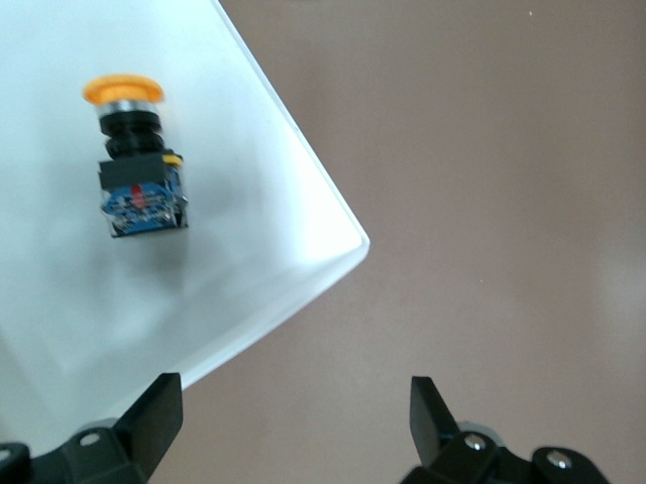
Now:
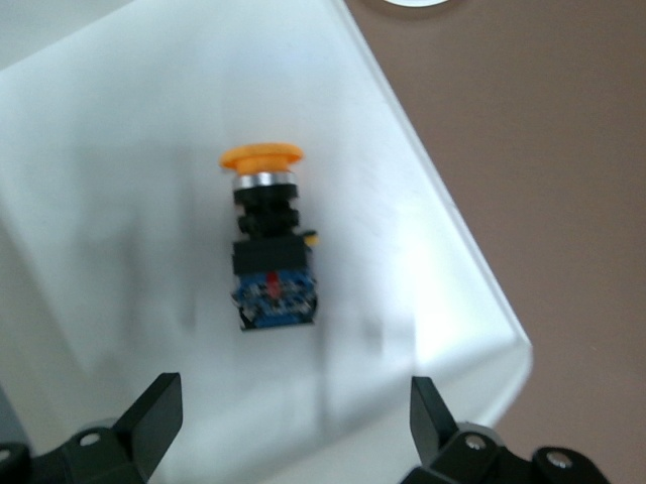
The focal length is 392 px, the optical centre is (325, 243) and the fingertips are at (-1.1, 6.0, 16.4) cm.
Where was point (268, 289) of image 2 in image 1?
[133, 200]
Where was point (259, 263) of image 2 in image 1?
[124, 178]
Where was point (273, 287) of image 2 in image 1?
[137, 198]
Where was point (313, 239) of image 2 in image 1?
[172, 158]
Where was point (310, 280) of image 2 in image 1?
[170, 191]
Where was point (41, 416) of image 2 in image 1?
out of view
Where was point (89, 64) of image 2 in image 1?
out of view
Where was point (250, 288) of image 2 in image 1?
[117, 200]
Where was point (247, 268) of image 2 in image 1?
[113, 183]
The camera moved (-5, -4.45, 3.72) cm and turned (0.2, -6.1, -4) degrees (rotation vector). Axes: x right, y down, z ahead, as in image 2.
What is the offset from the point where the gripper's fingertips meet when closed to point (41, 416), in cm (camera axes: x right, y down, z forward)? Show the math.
Match in image 1: out of view, so can't triangulate
Depth by eye: about 18.9 cm
Right of the camera: about -13.9 cm
Down from the camera: about 8.5 cm
From the fingertips = (right, down, depth) - fingertips = (-13.9, 8.5, 18.9) - (-1.1, 6.0, 16.4) = (-12.8, 2.5, 2.5) cm
If I closed now, would that point be between the fingertips? no
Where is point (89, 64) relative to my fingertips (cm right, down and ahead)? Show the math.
Match in image 1: out of view, so can't triangulate
Depth by eye: about 21.3 cm
Right of the camera: about -13.0 cm
Down from the camera: about -9.9 cm
From the fingertips = (right, down, depth) - fingertips = (-13.0, -9.9, 21.3) - (-1.1, 6.0, 16.4) = (-11.9, -15.9, 4.9) cm
If I closed now, would that point be between the fingertips? no
